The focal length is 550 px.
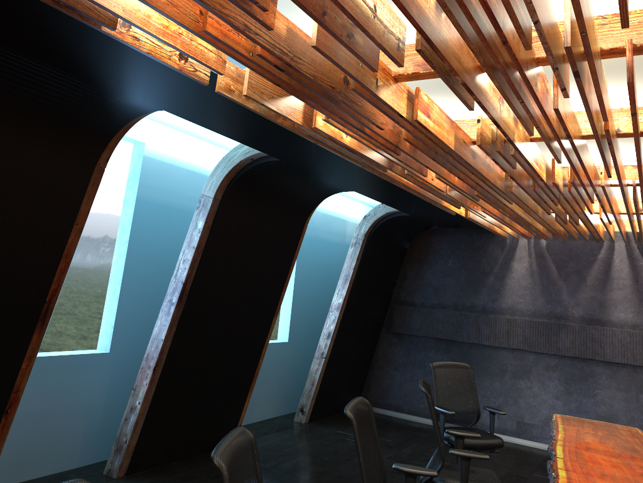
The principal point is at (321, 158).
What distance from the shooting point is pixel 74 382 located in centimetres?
531

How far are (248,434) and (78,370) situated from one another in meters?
3.44

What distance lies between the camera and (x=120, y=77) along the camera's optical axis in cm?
337

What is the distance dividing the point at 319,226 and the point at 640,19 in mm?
7207

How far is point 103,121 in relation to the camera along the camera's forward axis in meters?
4.01

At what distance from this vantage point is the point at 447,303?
8884 mm

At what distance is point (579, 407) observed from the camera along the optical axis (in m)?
7.62

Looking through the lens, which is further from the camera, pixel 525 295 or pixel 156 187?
pixel 525 295

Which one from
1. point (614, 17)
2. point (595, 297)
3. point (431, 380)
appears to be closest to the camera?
point (614, 17)

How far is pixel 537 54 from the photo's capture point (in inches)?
106

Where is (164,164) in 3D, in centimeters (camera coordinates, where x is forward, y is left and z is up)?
(640, 182, -7)

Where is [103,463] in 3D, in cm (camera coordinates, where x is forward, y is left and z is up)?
(547, 217, -303)

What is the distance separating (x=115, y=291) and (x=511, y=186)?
4.15 meters

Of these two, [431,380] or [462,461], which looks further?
[431,380]

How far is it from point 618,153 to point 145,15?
330 centimetres

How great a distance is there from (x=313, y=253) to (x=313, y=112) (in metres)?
5.76

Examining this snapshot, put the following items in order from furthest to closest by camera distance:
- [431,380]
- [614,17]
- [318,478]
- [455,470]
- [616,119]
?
[431,380] → [318,478] → [455,470] → [616,119] → [614,17]

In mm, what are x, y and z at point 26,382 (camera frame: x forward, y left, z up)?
(4150, 2226, -1680)

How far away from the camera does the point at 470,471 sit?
14.6 ft

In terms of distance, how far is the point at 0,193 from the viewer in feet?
12.0

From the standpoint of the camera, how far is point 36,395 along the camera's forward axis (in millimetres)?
4980

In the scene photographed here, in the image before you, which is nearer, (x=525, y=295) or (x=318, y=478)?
(x=318, y=478)

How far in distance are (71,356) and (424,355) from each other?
219 inches
